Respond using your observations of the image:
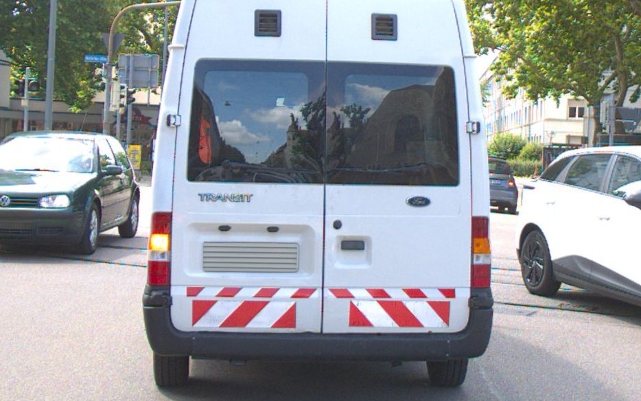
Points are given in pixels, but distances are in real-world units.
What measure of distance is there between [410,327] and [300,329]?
1.96 ft

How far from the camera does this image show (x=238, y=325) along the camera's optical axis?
233 inches

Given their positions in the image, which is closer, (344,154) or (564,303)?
(344,154)

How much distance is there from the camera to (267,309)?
5.87 m

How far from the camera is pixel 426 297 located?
5.96 metres

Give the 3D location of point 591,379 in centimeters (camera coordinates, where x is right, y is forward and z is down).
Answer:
(175, 716, 110)

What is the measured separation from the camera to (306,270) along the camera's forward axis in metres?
5.94

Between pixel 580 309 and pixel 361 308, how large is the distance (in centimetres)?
492

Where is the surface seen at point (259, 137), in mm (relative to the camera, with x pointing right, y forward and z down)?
(-457, 8309, -451)

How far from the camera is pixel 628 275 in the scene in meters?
9.63

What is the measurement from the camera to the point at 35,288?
35.5ft

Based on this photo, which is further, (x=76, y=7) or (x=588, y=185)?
(x=76, y=7)

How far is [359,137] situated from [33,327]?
289 cm

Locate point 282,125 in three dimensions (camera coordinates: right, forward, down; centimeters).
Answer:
(-28, 834, -54)

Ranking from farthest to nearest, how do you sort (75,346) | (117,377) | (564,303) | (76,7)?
(76,7), (564,303), (75,346), (117,377)

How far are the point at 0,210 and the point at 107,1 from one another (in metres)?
37.2

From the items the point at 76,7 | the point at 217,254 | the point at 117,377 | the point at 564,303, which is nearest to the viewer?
the point at 217,254

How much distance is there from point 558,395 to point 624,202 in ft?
10.4

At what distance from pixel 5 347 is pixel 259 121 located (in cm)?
236

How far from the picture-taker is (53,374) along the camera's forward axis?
7110 mm

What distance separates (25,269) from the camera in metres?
12.3

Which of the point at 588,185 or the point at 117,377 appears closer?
the point at 117,377

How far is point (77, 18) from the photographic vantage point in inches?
1974
